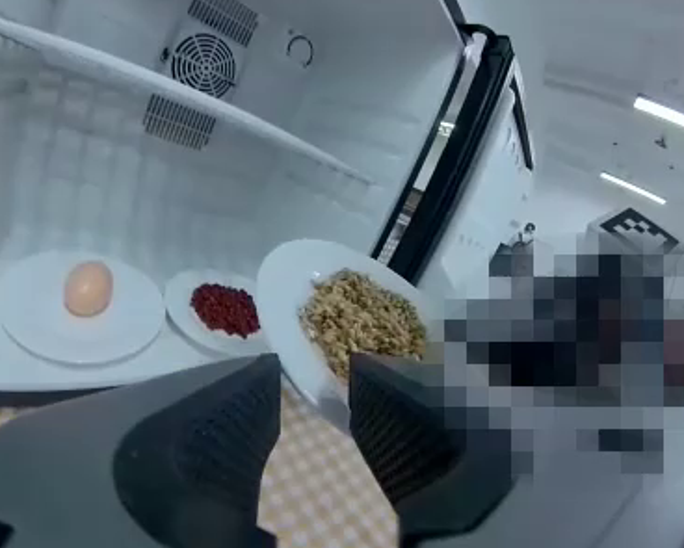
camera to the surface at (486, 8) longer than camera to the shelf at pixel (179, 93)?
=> yes
